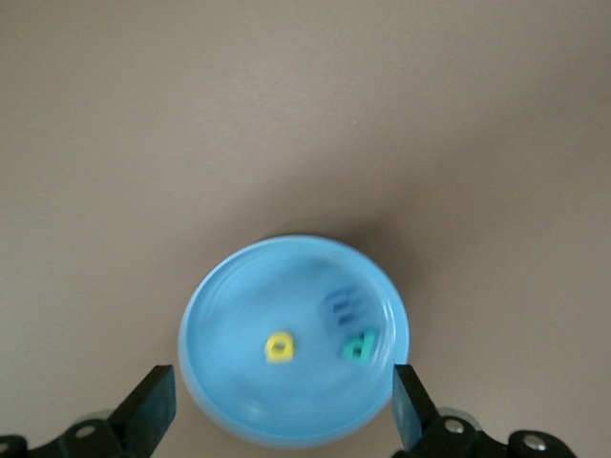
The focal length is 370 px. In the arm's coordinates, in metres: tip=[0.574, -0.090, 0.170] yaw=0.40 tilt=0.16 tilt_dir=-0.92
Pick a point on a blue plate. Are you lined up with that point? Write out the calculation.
Blue plate: pixel (293, 338)
Going straight down, the gripper lands at: (288, 262)
Gap right in the picture ≈ 0.002 m
Gap up in the picture ≈ -0.073 m
Picture right, in the arm's axes = (cos(yaw), sin(yaw)) = (cos(0.40), sin(0.40)) = (0.921, 0.389)
Picture up, in the arm's axes = (-sin(yaw), cos(yaw)) = (-0.389, 0.921)
Move = gap right × picture right + gap up × picture up = 0.002 × (0.921, 0.389) + (-0.073) × (-0.389, 0.921) = (0.030, -0.066) m
Target = tip + move = (0.574, -0.090) + (0.030, -0.066) = (0.604, -0.156) m
Distance to move = √(0.030² + (-0.066)²) = 0.072 m
Lined up (within 0.02 m)? 0.072 ≥ 0.02, so no
